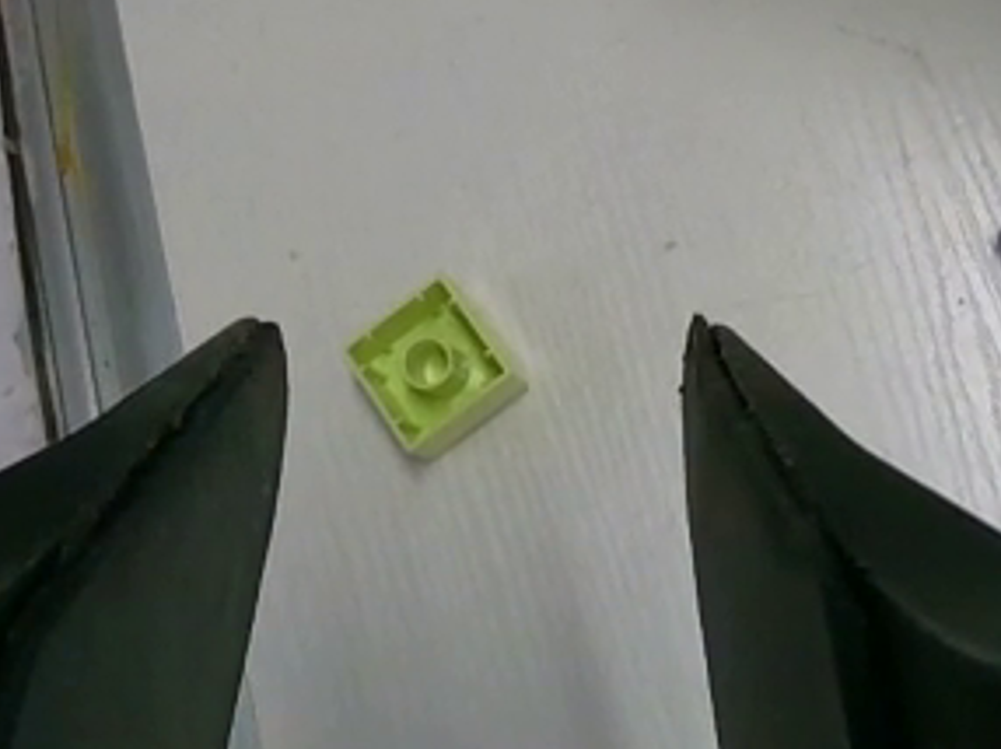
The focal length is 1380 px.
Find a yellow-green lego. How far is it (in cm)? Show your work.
Location: (435, 372)
Opposite edges: (393, 315), (475, 428)
Size in the image = √((475 - 393)² + (428 - 315)²) = 140 px
Real size ≈ 3.5 cm
Depth = focal length × real size / size in the image = 1380 × 3.5 / 140 = 34.5 cm
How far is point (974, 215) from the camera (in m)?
0.335
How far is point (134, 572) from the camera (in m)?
0.093
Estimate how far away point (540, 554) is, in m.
0.335
